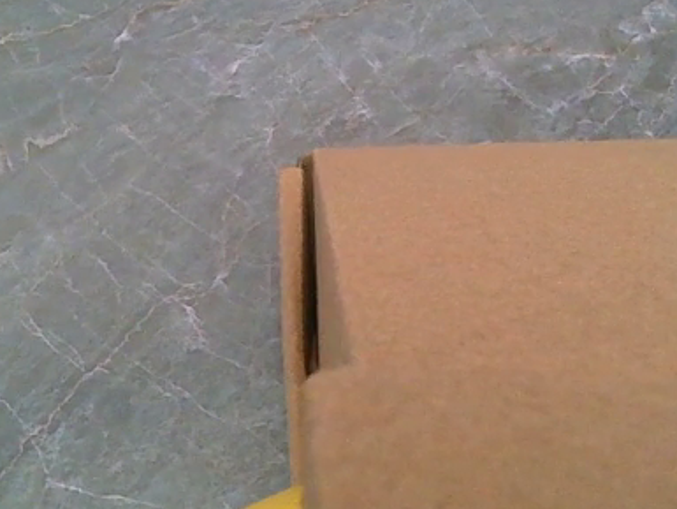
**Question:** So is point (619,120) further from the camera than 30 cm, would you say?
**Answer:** no

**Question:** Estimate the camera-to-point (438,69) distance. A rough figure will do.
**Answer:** About 23 cm.

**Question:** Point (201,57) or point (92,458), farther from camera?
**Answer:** Farther: point (201,57)

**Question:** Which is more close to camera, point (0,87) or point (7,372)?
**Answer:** Closer: point (7,372)

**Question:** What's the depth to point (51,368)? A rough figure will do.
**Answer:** Looks like 18 cm.

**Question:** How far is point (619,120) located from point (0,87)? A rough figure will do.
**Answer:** 20 cm

